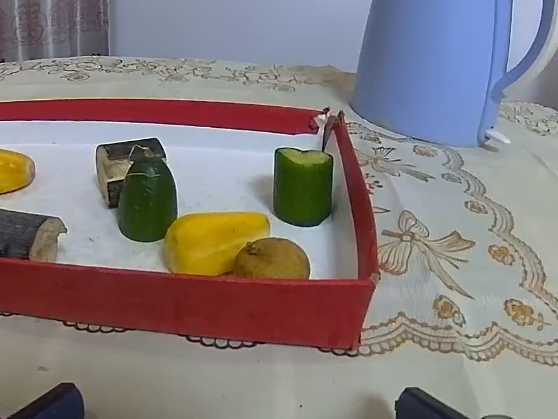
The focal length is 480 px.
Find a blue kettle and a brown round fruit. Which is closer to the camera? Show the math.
Blue kettle: pixel (432, 68), depth ≈ 37.6 cm
Brown round fruit: pixel (273, 258), depth ≈ 18.9 cm
Compare the depths: 18.9 < 37.6
Closer to the camera: brown round fruit
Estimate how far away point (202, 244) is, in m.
0.20
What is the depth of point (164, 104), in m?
0.32
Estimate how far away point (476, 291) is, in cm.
22.5
